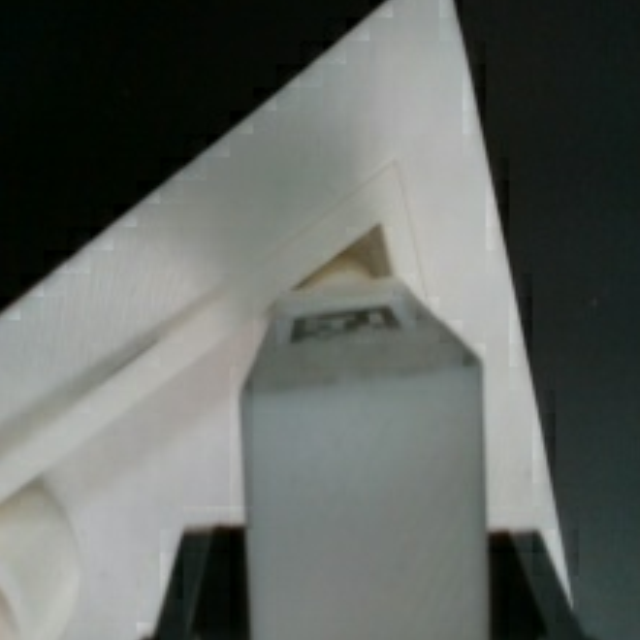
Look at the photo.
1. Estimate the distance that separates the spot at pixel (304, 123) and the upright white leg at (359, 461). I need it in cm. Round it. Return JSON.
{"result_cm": 7}
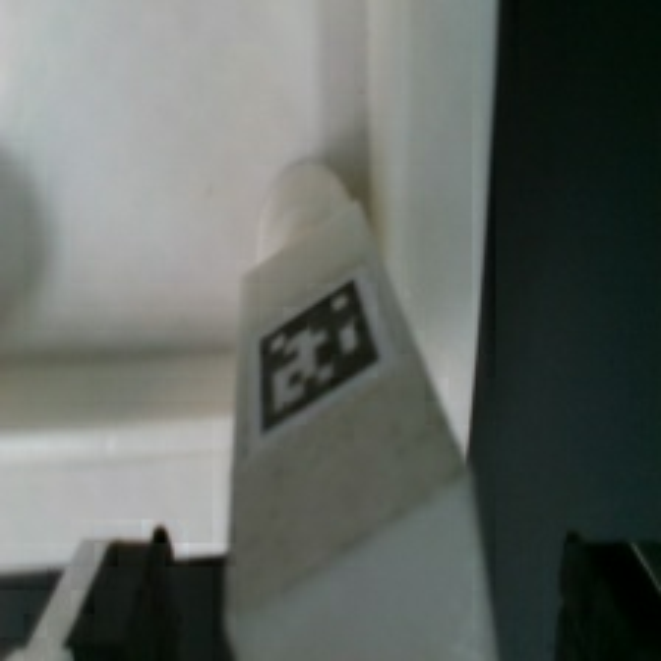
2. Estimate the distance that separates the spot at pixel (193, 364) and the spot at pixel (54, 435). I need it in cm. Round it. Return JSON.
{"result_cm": 4}
